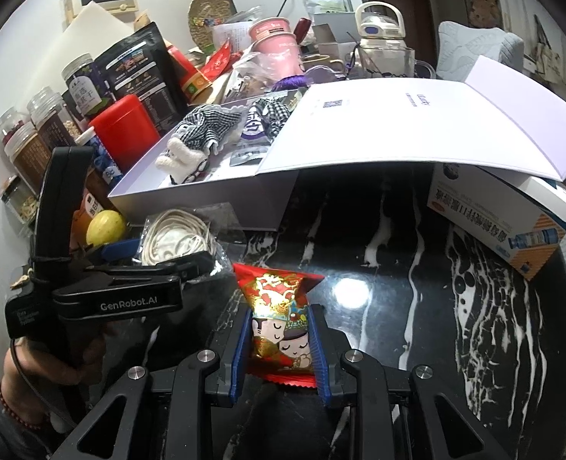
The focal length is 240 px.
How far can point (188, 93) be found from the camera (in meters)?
0.357

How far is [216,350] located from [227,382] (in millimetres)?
16

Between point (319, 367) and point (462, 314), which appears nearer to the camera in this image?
point (319, 367)

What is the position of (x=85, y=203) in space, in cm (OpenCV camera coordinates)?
(-27.2, -4.3, 24.0)

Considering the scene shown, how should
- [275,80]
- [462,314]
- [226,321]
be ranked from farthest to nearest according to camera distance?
[275,80] → [226,321] → [462,314]

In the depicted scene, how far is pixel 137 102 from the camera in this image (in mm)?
279

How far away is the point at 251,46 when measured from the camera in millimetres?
333

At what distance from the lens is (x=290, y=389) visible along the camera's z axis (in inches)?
4.56

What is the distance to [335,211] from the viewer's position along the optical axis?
0.659ft

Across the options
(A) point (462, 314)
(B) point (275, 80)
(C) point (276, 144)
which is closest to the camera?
(A) point (462, 314)

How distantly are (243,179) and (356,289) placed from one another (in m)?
0.110

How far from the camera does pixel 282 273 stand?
0.396 ft

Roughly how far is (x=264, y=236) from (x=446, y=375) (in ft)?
0.576

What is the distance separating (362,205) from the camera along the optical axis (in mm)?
199

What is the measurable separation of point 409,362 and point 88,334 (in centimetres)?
20.0

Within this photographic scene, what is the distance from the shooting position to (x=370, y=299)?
14.2cm

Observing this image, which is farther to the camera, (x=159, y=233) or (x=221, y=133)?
(x=221, y=133)

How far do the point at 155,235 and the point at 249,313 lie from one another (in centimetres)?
15.8

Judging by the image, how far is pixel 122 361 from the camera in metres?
0.148

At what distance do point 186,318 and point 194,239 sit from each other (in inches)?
2.74

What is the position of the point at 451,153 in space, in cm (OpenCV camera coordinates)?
(10.1, -4.8, 11.0)

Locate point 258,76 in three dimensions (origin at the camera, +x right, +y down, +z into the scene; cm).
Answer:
(-3.9, -25.2, 32.7)

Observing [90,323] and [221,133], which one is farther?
[221,133]
